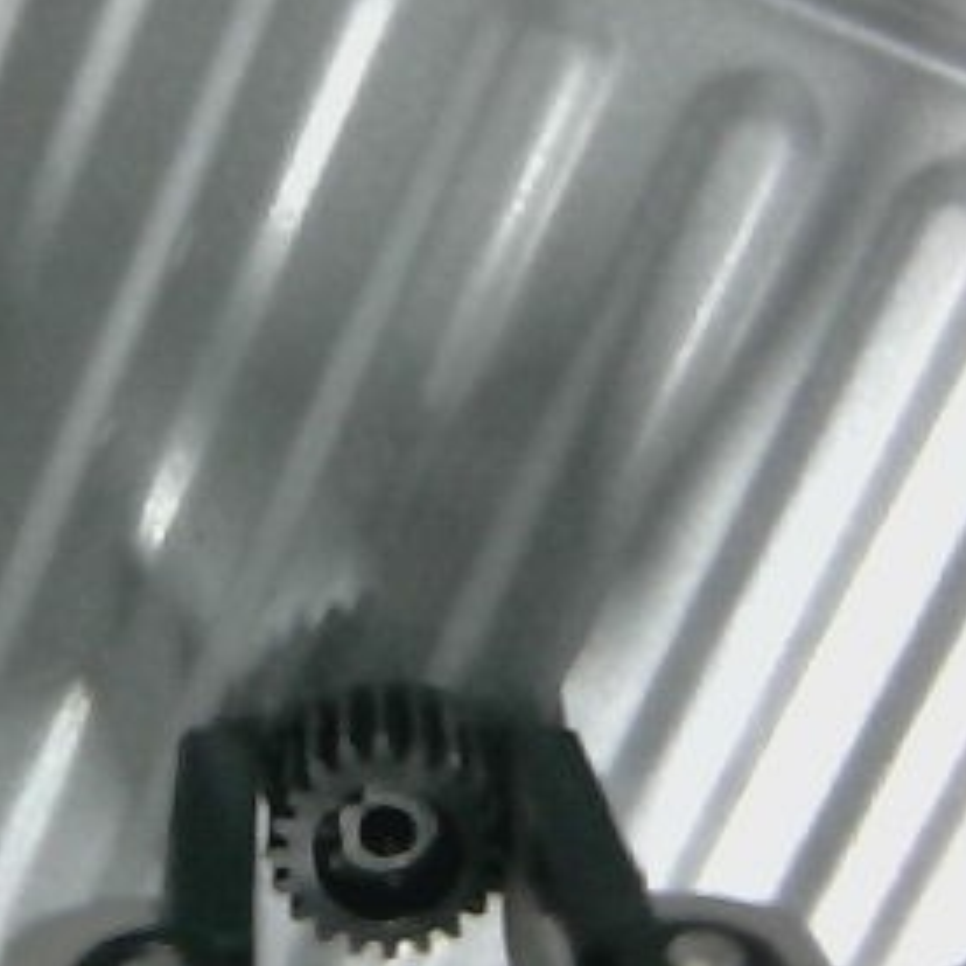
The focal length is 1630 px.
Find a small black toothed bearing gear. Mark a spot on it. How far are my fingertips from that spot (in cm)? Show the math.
Where the fingertips would meet: at (375, 831), depth: about 16.0 cm
Small black toothed bearing gear: at (383, 771), depth: about 14.2 cm
Forward = object depth - fingertip depth = 14.2 - 16.0 = -1.8 cm
Right of the fingertips: about -0.1 cm
Down from the fingertips: about -1.2 cm
Distance = sqrt(forward^2 + right^2 + down^2) = sqrt((-1.8)^2 + (-0.1)^2 + (-1.2)^2) = 2.2 cm
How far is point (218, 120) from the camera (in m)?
0.14
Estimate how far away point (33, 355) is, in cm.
14.8
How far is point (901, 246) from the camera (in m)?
0.14
